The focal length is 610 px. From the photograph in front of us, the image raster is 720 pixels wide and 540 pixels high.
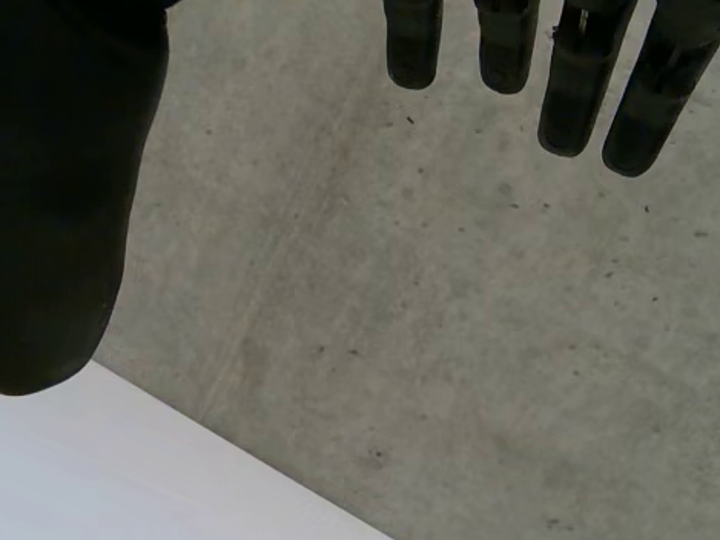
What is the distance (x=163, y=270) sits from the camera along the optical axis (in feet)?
2.42

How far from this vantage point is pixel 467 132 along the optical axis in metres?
0.65

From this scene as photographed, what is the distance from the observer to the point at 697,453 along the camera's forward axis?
58.6cm

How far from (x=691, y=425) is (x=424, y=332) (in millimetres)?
289

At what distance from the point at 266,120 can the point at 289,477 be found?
0.41 metres

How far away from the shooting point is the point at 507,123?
0.64 meters

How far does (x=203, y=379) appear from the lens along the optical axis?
2.379 ft

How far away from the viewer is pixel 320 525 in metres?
0.63

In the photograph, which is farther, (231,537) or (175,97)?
(175,97)

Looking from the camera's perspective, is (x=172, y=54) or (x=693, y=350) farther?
(x=172, y=54)

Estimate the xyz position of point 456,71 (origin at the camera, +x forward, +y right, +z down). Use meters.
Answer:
(0.652, 0.104, -0.212)

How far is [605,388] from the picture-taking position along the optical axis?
61.0cm

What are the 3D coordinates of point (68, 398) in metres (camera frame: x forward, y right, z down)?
(0.658, -0.314, 0.139)

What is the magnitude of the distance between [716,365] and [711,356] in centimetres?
1.0

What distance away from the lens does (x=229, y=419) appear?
2.351 feet

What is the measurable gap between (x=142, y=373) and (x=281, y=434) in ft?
0.63

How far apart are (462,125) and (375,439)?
358mm

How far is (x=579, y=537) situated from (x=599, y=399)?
0.493 feet

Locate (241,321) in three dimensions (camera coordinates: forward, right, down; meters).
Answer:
(0.713, -0.137, 0.061)

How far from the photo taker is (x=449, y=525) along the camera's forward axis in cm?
65.0

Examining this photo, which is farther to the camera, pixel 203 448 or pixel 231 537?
pixel 203 448
